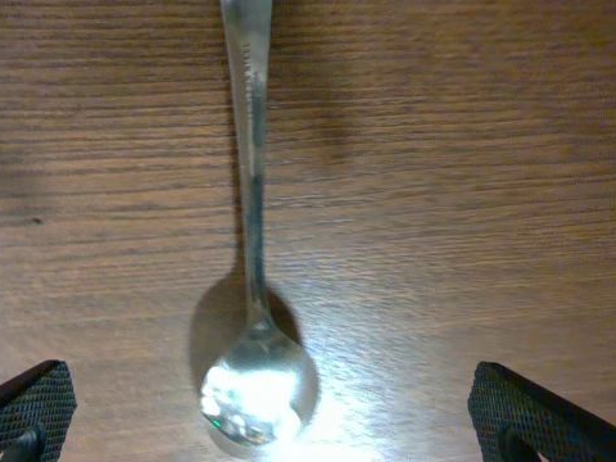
Question: camera distance: the spot at pixel (241,422) less than the spot at pixel (461,442)?
Answer: Yep.

Question: Please report the distance between the lens and the spot at pixel (298,321).
Answer: 14.9 centimetres.

Question: Tell me how far into the scene the spot at pixel (362,191) sits, measured from the camera.
Answer: 14.0 centimetres.

Question: Could you estimate how far the spot at pixel (381,54) is from the camera?
Answer: 12.9 centimetres.

